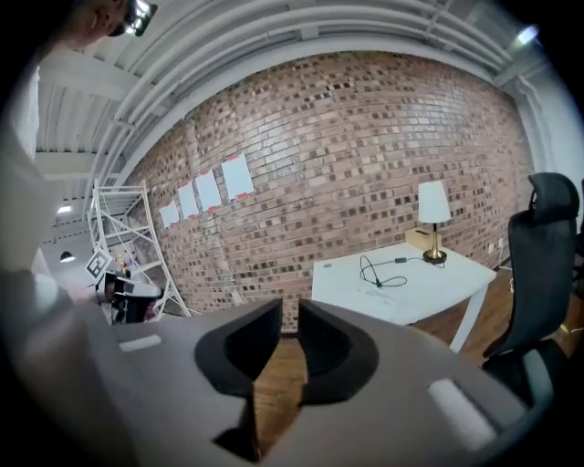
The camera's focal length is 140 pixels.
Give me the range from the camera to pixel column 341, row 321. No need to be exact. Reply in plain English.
In camera coordinates, pixel column 341, row 321 has a depth of 7 cm.
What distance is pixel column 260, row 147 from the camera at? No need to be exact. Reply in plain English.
Looking through the camera, pixel column 260, row 147 is about 86 cm away.
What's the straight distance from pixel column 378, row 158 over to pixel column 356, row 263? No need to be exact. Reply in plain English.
The actual distance between pixel column 378, row 158 and pixel column 356, row 263 is close to 69 cm.
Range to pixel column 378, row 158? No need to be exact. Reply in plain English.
Relative to the camera, pixel column 378, row 158 sits at a depth of 74 cm.
